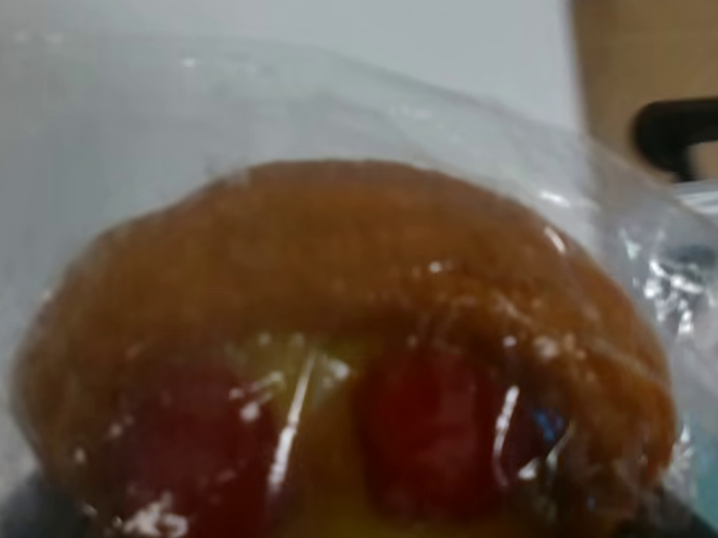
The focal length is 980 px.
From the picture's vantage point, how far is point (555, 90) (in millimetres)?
256

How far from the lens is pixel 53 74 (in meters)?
0.233

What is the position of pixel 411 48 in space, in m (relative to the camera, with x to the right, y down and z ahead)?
(0.013, -0.055, 0.247)

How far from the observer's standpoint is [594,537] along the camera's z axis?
96 millimetres

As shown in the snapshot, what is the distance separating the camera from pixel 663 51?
1171 millimetres

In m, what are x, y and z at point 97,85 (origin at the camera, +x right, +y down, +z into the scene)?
(-0.063, -0.044, 0.235)

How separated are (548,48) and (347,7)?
53mm

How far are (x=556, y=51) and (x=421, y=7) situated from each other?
0.122 feet

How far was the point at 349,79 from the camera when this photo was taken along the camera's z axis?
248 mm

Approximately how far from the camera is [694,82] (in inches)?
46.38

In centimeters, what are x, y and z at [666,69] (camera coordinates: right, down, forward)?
(35.6, -23.2, 117.1)

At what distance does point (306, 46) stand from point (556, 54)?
0.065 meters

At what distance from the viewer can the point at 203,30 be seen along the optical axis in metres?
0.235

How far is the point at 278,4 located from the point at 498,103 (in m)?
0.060

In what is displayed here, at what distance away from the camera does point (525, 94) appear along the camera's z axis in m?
0.254

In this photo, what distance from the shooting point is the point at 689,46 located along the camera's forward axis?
117.8 centimetres
